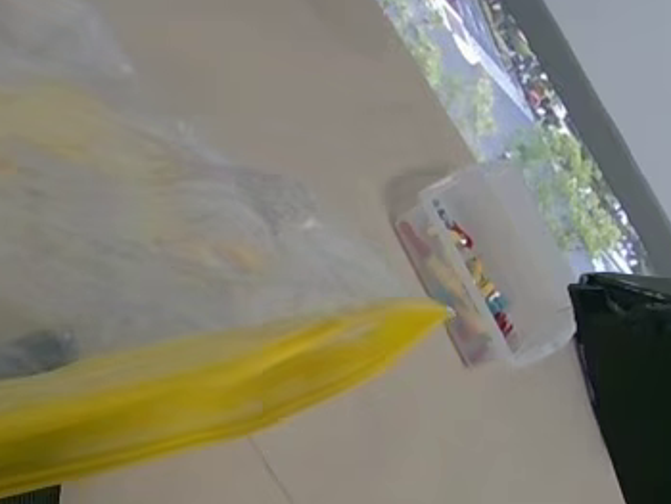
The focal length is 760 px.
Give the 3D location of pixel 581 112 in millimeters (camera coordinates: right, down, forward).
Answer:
(212, -122, 684)

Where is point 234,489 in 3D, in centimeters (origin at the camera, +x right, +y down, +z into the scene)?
(-2.8, 6.5, 20.5)

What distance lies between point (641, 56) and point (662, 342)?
0.623 m

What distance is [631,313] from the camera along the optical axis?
0.085 meters

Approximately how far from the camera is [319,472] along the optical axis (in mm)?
237

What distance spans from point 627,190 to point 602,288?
626mm

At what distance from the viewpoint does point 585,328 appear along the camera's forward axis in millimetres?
96

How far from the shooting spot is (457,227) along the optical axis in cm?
39.4

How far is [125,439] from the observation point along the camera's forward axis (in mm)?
78

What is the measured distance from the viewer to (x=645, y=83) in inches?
25.38

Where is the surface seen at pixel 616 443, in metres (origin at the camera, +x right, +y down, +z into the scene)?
(0.031, 0.022, 0.088)

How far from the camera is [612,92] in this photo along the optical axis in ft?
2.160

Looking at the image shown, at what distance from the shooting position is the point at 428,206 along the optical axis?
38.1 centimetres

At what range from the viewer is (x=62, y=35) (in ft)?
0.665
